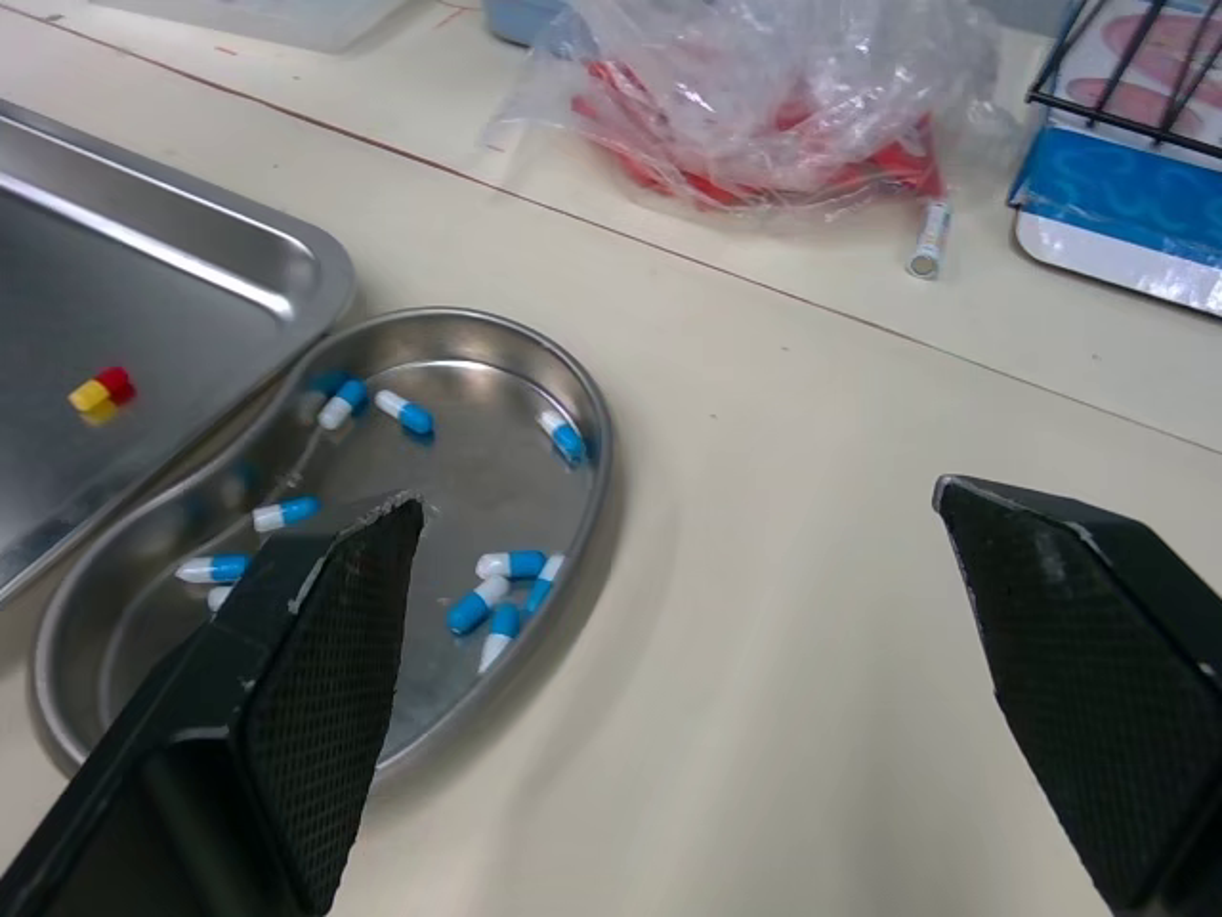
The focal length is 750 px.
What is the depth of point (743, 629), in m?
0.215
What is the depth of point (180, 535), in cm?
20.9
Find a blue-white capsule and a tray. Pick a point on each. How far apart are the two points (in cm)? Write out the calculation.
Blue-white capsule: at (468, 612), depth ≈ 20.7 cm
Tray: at (489, 478), depth ≈ 24.4 cm
Gap in the image plane ≈ 3.6 cm
Depth gap = 24.4 − 20.7 = 3.7 cm
Distance = √(gap in the image plane² + depth gap²) = √(3.6² + 3.7²) = 5.2 cm
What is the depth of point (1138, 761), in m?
0.065
